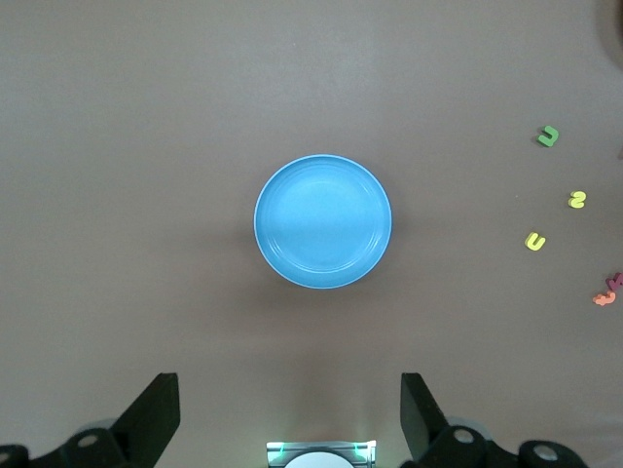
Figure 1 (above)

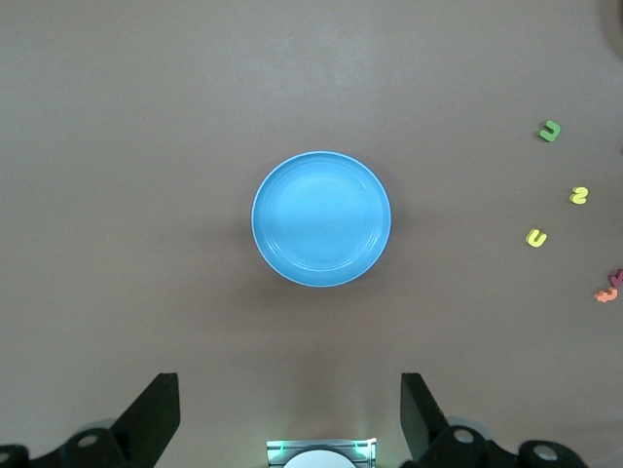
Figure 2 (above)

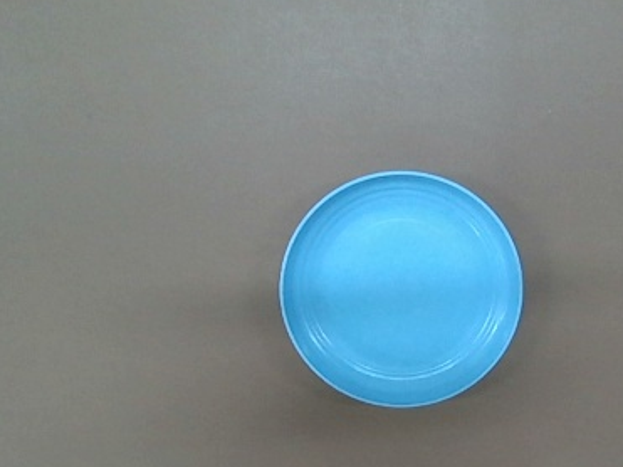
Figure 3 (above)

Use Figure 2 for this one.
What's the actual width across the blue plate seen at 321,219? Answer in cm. 19.7 centimeters
